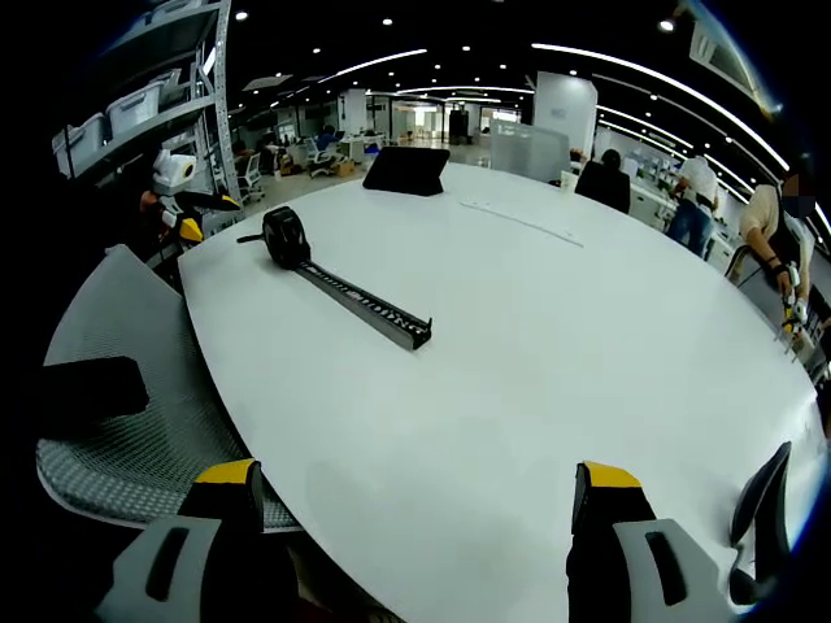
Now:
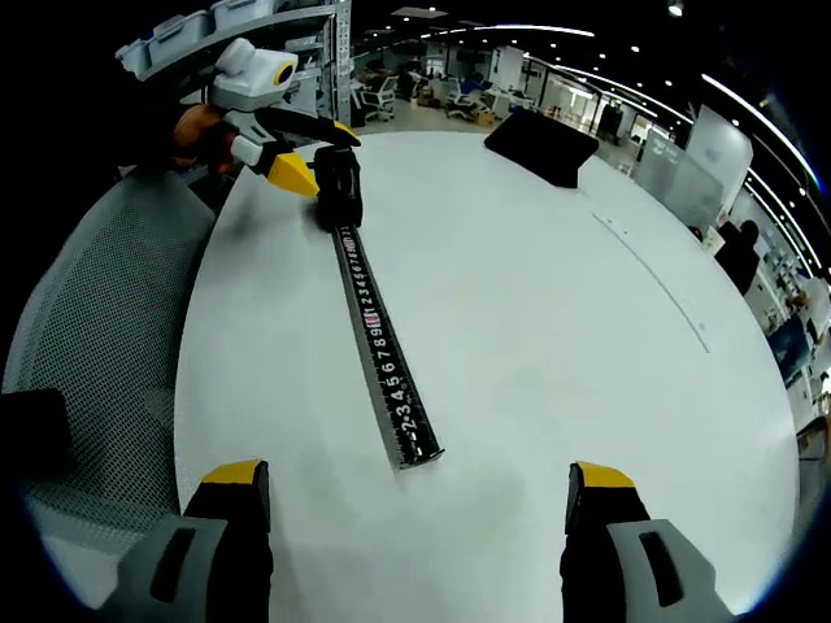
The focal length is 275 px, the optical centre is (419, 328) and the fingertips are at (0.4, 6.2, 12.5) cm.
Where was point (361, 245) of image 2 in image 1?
[323, 270]
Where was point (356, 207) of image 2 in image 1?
[305, 248]
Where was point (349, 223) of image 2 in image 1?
[305, 259]
